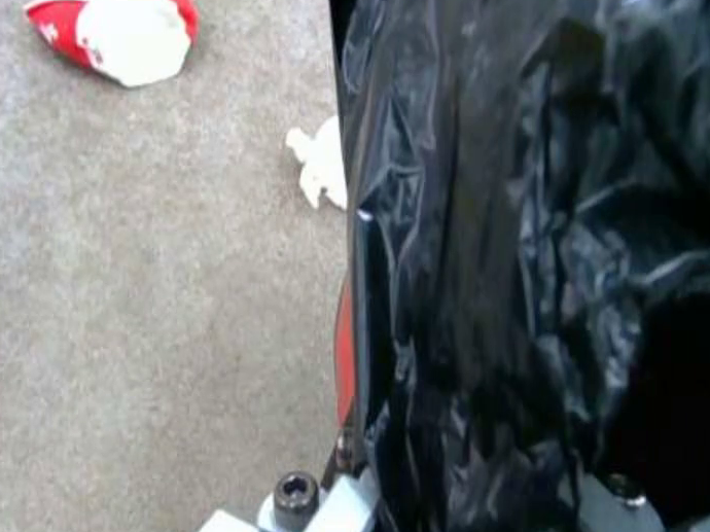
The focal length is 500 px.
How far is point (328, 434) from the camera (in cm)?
42.6
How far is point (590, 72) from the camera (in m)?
0.062
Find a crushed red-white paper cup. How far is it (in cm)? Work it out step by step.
Pixel: (129, 31)
Opposite edges: (56, 50), (196, 15)
Size in the image = √((196 − 56)² + (50 − 15)²) = 144 px
True size ≈ 14.3 cm
Distance = focal length × true size ÷ size in the image = 500 × 14.3 ÷ 144 = 49.7 cm
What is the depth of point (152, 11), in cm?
51.8
